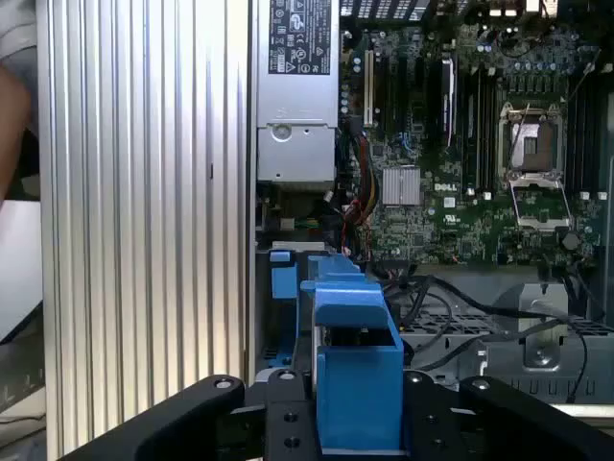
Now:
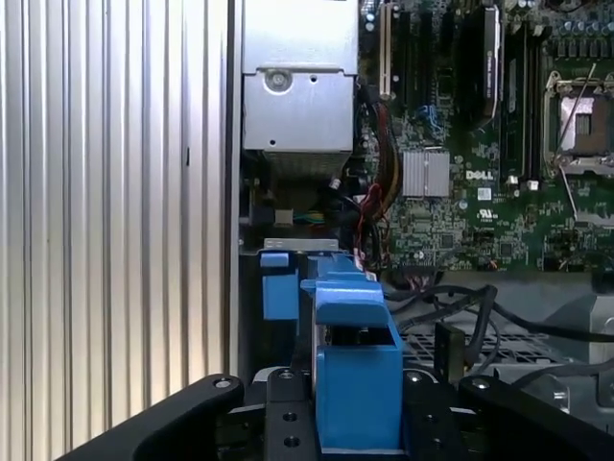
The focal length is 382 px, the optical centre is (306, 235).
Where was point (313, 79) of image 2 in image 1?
[306, 130]
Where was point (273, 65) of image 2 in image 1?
[279, 121]
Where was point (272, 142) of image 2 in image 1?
[278, 175]
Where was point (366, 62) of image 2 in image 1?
[353, 97]
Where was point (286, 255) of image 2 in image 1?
[288, 253]
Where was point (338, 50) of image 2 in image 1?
[323, 111]
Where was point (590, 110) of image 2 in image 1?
[536, 135]
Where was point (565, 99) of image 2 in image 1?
[515, 125]
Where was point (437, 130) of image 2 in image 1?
[411, 151]
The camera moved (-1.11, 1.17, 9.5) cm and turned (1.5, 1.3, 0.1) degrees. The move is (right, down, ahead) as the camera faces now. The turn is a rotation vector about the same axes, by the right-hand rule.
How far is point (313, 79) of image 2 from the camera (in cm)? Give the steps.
Same point in image 1: (306, 130)
Lens distortion: small
Without the rotation = (306, 130) rotated by (-1.5, -1.3, -0.1) degrees = (297, 141)
Parallax in y = 141 - 79 = 62 px
Pixels from centre = 141 - 235 = -94 px
Depth = (focal length * move down - pixels from centre * move ahead) / parallax = (382 * 1.17 - (-94) * 9.5) / 62 = (446.94 - (-893)) / 62 = 1339.94 / 62 = 21.6 cm
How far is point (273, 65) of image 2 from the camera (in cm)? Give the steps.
Same point in image 1: (279, 121)
Lens distortion: small
Without the rotation = (279, 121) rotated by (-1.5, -1.3, -0.1) degrees = (270, 132)
Parallax in y = 132 - 65 = 67 px
Pixels from centre = 132 - 235 = -103 px
Depth = (focal length * move down - pixels from centre * move ahead) / parallax = (382 * 1.17 - (-103) * 9.5) / 67 = (446.94 - (-978.5)) / 67 = 1425.44 / 67 = 21.3 cm
